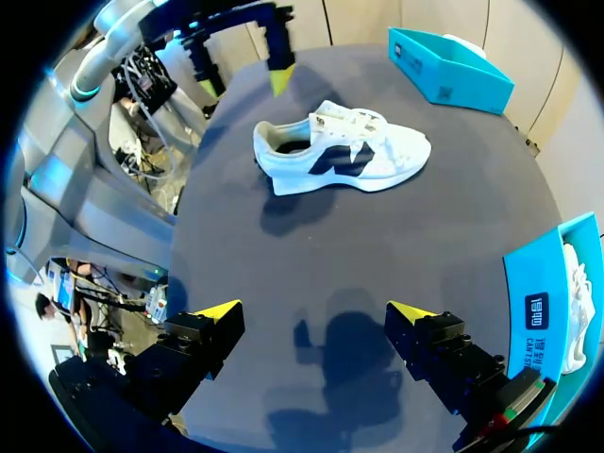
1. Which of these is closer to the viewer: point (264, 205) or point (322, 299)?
point (322, 299)
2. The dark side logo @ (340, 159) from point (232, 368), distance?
14.4 inches
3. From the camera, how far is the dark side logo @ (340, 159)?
10.4 inches
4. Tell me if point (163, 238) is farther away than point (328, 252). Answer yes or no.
yes
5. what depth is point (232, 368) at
9.8 inches
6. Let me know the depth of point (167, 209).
58.1 inches
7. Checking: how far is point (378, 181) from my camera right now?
11.5 inches
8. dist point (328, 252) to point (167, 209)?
72.8 inches
